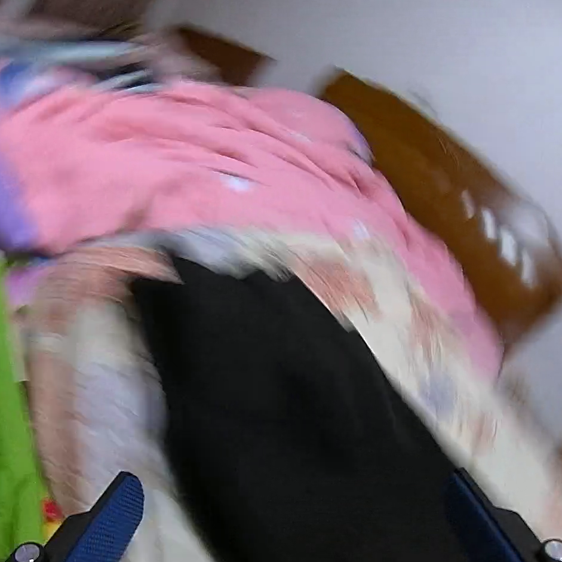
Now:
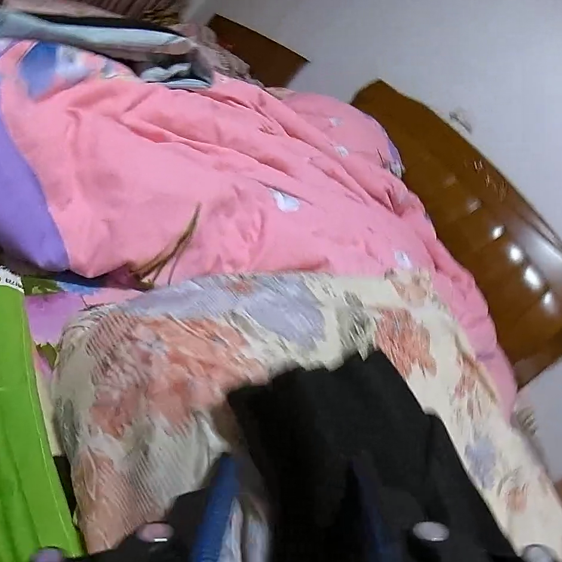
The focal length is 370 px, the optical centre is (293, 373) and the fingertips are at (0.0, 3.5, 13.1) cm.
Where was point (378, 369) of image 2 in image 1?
[286, 287]
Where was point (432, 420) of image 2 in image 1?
[350, 336]
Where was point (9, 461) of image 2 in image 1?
out of view
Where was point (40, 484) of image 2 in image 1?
[7, 400]
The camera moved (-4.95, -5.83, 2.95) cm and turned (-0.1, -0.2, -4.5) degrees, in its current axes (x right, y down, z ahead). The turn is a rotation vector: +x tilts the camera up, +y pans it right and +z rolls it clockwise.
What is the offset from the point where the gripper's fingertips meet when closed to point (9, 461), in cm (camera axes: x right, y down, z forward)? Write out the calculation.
In image 1: out of view, so can't triangulate
Depth ~ 15.1 cm
Right of the camera ~ -15.3 cm
Down from the camera ~ 4.7 cm
From the fingertips = (right, down, depth) - fingertips = (-15.3, 4.7, 15.1) - (0.0, 3.5, 13.1) = (-15.3, 1.2, 2.0) cm
Between the fingers? no
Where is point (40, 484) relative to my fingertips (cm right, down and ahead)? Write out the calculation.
In image 1: (7, 400)
Lens distortion: too large to triangulate
Depth ~ 15.7 cm
Right of the camera ~ -13.5 cm
Down from the camera ~ 5.9 cm
From the fingertips = (right, down, depth) - fingertips = (-13.5, 5.9, 15.7) - (0.0, 3.5, 13.1) = (-13.5, 2.4, 2.6) cm
Between the fingers? no
